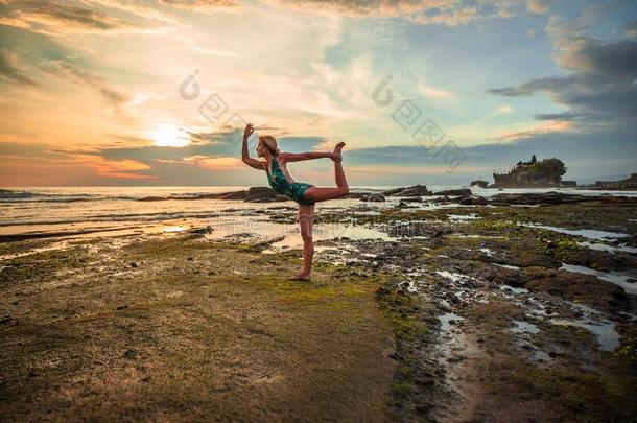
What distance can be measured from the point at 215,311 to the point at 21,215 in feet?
106

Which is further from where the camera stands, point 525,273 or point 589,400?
point 525,273

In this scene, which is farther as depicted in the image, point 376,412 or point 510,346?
point 510,346

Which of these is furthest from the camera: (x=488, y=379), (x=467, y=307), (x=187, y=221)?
(x=187, y=221)

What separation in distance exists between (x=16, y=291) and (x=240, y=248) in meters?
6.35

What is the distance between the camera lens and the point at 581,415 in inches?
121

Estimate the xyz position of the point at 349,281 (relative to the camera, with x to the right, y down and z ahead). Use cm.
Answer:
(71, 161, 754)

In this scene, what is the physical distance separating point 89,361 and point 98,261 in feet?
25.4

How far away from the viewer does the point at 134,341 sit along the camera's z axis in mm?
4113

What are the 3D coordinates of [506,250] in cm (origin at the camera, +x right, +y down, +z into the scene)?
(689, 141, 1201)

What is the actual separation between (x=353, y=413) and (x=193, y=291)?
4.34 metres

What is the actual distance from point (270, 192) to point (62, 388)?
61836mm

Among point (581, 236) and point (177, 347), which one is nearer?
point (177, 347)

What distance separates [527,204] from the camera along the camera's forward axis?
135ft

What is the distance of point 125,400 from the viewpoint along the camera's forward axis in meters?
2.95

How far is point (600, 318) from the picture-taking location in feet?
18.6

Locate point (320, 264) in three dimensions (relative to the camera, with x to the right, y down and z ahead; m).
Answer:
(0.04, 1.51, 9.30)

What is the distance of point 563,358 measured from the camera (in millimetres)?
4234

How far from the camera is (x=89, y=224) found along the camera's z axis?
904 inches

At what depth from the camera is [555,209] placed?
29.9 metres

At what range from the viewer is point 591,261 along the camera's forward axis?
9805 mm

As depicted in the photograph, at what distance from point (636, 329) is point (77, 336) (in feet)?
26.5

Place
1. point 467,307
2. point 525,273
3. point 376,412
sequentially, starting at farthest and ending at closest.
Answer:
point 525,273
point 467,307
point 376,412
